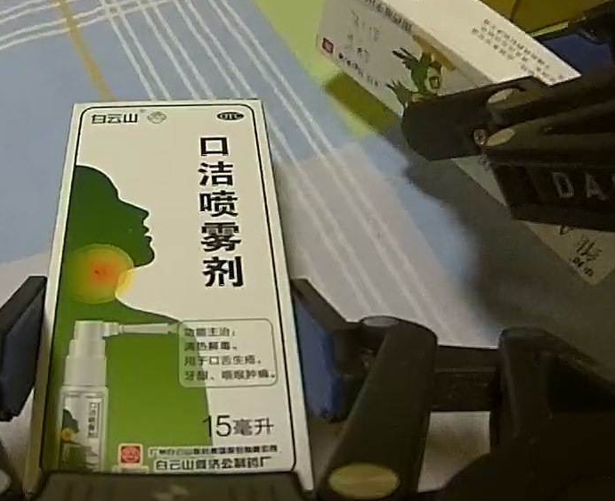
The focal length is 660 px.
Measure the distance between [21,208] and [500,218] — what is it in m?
0.16

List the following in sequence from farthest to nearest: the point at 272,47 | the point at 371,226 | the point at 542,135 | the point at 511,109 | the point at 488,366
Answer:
1. the point at 272,47
2. the point at 371,226
3. the point at 511,109
4. the point at 542,135
5. the point at 488,366

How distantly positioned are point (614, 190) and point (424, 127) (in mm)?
87

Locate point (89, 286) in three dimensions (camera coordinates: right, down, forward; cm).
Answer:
(-4.6, 0.8, 13.7)

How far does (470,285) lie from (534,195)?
0.08 meters

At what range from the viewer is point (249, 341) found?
0.442 ft

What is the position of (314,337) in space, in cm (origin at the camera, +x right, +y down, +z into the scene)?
(0.2, 1.7, 12.8)

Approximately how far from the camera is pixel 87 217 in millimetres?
148

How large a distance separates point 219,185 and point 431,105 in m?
0.07

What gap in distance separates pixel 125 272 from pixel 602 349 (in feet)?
0.52

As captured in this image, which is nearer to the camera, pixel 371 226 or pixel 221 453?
pixel 221 453

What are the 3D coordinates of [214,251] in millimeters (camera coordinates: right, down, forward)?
(-21, 0, 147)

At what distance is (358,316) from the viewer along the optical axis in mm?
201

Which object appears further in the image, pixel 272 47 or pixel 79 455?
pixel 272 47

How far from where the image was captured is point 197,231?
0.492 feet

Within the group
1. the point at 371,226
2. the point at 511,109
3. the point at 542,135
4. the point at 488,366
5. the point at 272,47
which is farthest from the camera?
the point at 272,47

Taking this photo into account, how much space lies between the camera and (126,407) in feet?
0.40

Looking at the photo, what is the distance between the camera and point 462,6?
0.19m

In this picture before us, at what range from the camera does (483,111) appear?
0.17 m

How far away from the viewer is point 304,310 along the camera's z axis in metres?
0.14

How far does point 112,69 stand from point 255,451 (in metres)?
0.17

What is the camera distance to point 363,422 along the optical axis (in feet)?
0.26

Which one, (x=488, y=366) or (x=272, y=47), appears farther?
(x=272, y=47)
